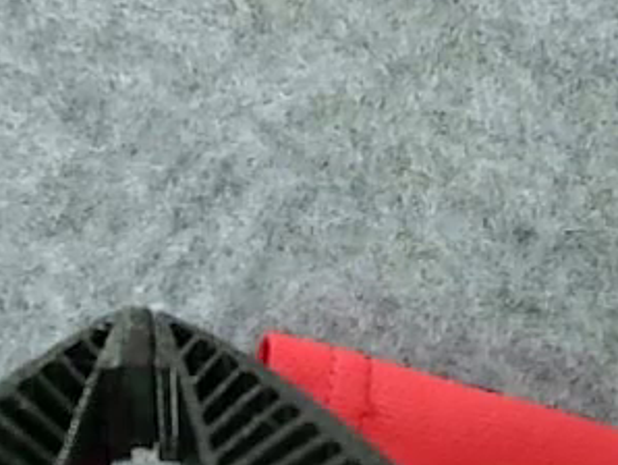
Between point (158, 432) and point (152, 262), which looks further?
point (152, 262)

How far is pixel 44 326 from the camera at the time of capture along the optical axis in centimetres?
16.0

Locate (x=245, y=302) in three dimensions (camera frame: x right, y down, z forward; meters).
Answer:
(-0.011, 0.012, 0.169)

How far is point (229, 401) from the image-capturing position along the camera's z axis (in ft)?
0.371

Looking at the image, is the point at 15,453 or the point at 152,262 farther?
the point at 152,262

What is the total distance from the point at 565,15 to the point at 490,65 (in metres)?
0.020

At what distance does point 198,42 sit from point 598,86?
0.080 metres

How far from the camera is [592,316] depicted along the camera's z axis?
184 millimetres

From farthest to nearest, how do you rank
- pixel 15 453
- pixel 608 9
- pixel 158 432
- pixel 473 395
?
pixel 608 9 > pixel 473 395 > pixel 158 432 > pixel 15 453

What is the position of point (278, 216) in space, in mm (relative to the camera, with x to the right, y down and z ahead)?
(-5, -3, 173)

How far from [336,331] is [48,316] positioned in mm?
51

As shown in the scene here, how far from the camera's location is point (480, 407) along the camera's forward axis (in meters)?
0.159

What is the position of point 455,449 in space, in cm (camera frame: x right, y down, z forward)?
(2.3, 3.4, 15.7)

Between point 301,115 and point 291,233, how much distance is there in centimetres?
2.3

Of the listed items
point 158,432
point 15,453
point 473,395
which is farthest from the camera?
point 473,395

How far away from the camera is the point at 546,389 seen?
0.179m

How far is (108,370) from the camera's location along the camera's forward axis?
117 mm

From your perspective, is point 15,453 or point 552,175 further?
point 552,175

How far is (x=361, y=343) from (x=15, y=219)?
0.066m

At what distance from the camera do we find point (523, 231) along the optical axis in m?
0.184

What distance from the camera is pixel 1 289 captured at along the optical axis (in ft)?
0.525

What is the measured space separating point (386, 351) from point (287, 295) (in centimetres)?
2.0

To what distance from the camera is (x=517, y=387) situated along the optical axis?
0.583 feet
